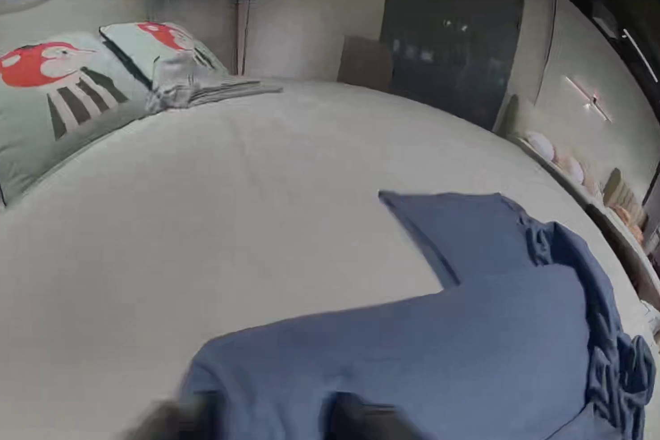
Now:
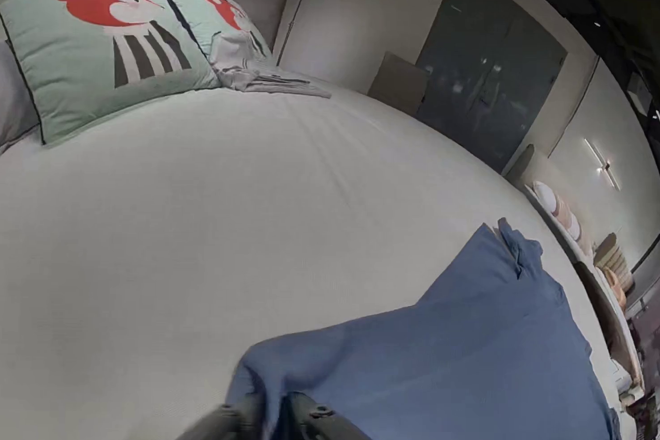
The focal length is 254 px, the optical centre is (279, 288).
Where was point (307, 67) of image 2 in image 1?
[270, 67]
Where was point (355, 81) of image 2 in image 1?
[320, 69]
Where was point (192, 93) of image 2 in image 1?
[136, 122]
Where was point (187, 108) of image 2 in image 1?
[126, 140]
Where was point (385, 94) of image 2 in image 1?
[353, 75]
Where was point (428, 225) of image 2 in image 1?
[373, 187]
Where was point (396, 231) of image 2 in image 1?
[322, 203]
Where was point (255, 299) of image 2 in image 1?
[133, 310]
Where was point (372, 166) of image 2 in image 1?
[309, 143]
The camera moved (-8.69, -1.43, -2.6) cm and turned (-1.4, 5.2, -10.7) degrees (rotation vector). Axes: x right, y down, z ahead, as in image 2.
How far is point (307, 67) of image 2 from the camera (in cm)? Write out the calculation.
Match in image 1: (270, 67)
Lens distortion: too large to triangulate
Depth by eye ≈ 185.5 cm
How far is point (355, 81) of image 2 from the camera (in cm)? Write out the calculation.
Match in image 1: (320, 69)
Lens distortion: too large to triangulate
Depth by eye ≈ 185.8 cm
